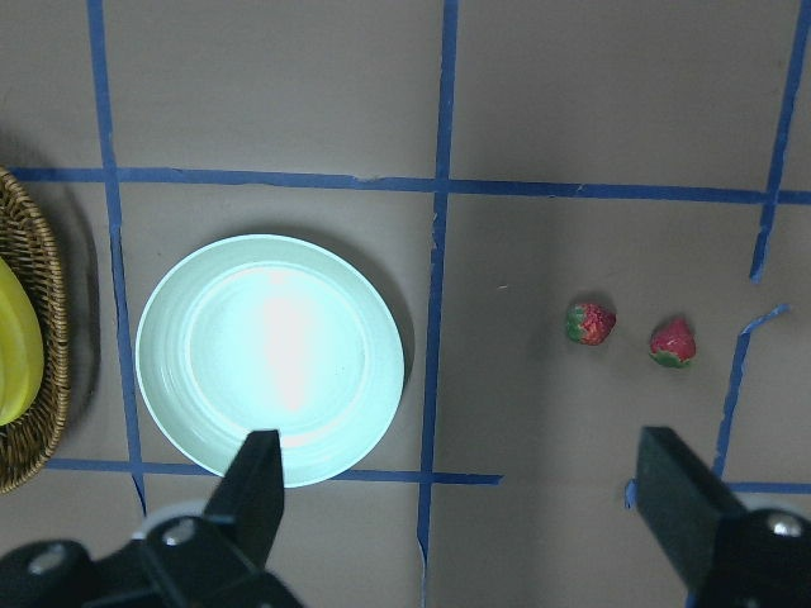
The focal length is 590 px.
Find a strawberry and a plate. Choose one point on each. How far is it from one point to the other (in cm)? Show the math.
Strawberry: at (589, 322), depth ≈ 42.4 cm
Plate: at (266, 335), depth ≈ 45.0 cm
Gap across the image ≈ 23.7 cm
Depth gap = 45.0 - 42.4 = 2.6 cm
Straight-line distance = sqrt(gap across the image^2 + depth gap^2) = sqrt(23.7^2 + 2.6^2) = 23.8 cm
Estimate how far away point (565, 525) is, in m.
0.50
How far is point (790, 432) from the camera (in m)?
0.48
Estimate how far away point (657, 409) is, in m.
0.47
